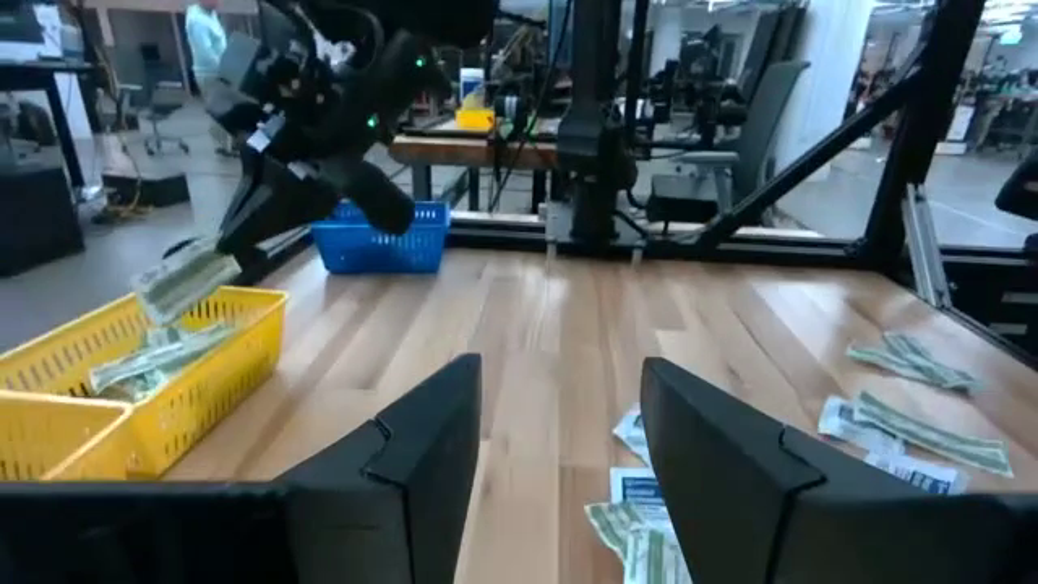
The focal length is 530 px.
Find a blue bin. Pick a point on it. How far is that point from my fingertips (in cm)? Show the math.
Where the fingertips would meet: at (570, 390), depth ≈ 11.0 cm
Blue bin: at (362, 250), depth ≈ 58.8 cm
Forward = object depth - fingertip depth = 58.8 - 11.0 = 47.8 cm
Right of the fingertips ≈ -18.8 cm
Down from the fingertips ≈ -7.2 cm
Distance = √(forward² + right² + down²) = √(47.8² + (-18.8)² + (-7.2)²) = 51.9 cm
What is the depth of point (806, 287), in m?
0.607
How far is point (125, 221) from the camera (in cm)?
360.2
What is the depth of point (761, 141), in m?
1.658
